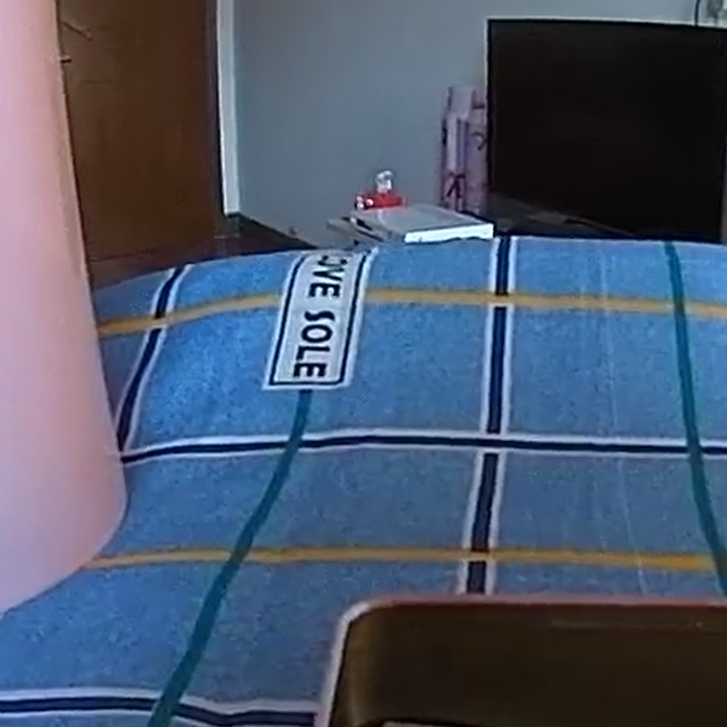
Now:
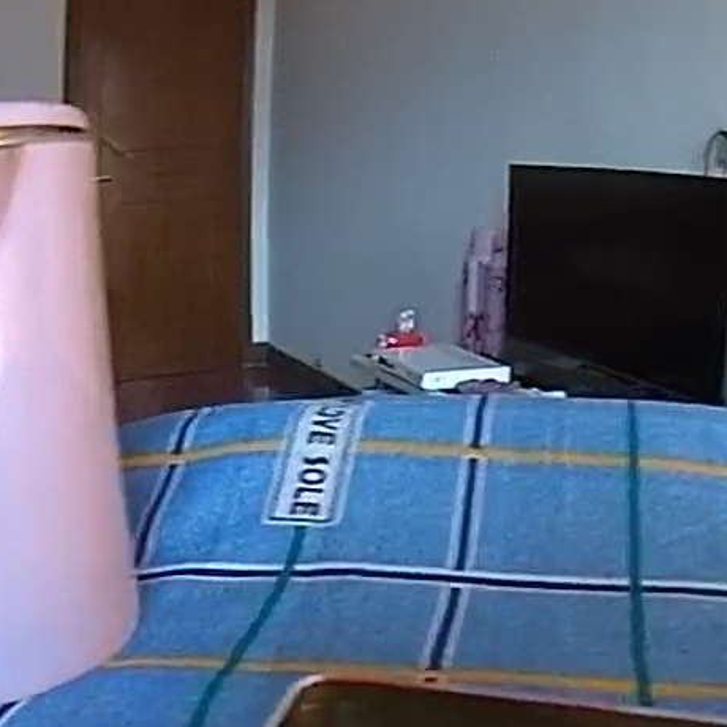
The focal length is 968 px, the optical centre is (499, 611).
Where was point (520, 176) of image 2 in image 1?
[500, 30]
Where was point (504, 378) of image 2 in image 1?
[488, 238]
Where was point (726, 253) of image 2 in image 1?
[720, 105]
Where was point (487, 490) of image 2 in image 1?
[518, 342]
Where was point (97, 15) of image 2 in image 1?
out of view
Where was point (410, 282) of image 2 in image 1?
[386, 144]
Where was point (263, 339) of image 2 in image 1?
[234, 210]
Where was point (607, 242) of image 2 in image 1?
[593, 96]
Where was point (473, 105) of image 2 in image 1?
out of view
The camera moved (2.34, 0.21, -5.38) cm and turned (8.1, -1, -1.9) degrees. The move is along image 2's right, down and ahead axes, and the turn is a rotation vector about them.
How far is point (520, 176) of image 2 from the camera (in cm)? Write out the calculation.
Same point in image 1: (500, 30)
Lens distortion: too large to triangulate
Depth by eye ≈ 206.7 cm
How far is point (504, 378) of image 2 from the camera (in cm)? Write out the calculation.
Same point in image 1: (488, 238)
Lens distortion: too large to triangulate
Depth by eye ≈ 222.3 cm
